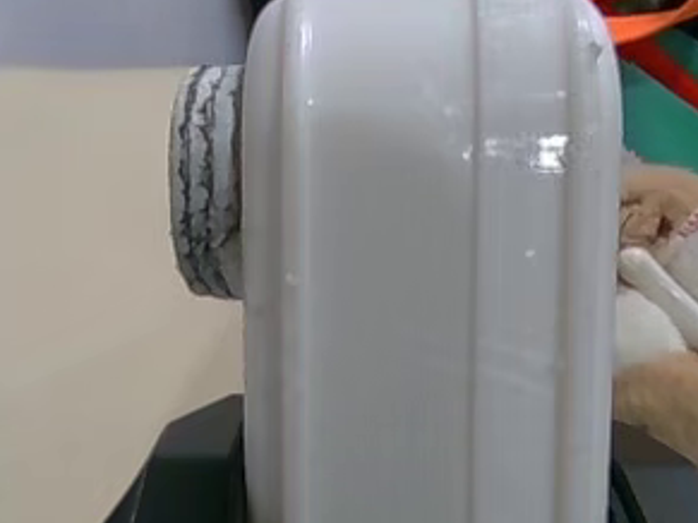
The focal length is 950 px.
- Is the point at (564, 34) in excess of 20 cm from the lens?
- Nope.
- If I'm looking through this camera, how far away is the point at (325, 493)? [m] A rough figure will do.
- 0.06 m.
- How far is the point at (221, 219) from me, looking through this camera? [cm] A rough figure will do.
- 8 cm.
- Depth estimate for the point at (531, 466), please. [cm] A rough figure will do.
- 6 cm.
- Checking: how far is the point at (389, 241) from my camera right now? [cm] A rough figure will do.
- 7 cm.
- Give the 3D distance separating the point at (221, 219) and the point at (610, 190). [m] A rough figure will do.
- 0.03 m.
